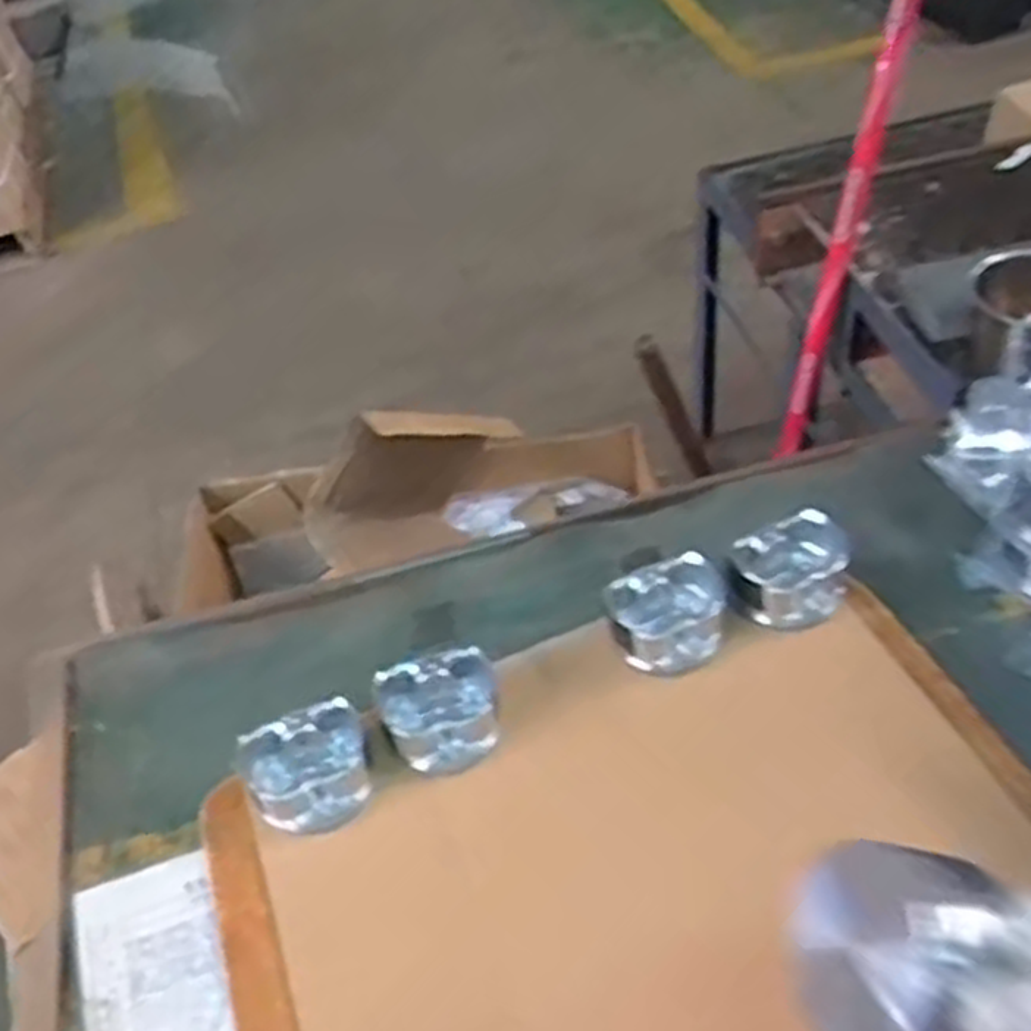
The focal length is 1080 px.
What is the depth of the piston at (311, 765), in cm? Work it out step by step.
Opposite edges: (236, 771), (360, 717)
Actual size ≈ 9.0 cm
Apparent size = √((360 − 236)² + (771 − 717)²) = 135 px
Distance from the camera = focal length × actual size / apparent size = 1080 × 9.0 / 135 = 72.0 cm
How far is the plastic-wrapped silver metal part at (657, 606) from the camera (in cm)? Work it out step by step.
Opposite edges: (611, 632), (727, 594)
Actual size ≈ 8.8 cm
Apparent size = √((727 − 611)² + (632 − 594)²) = 122 px
Distance from the camera = focal length × actual size / apparent size = 1080 × 8.8 / 122 = 77.9 cm
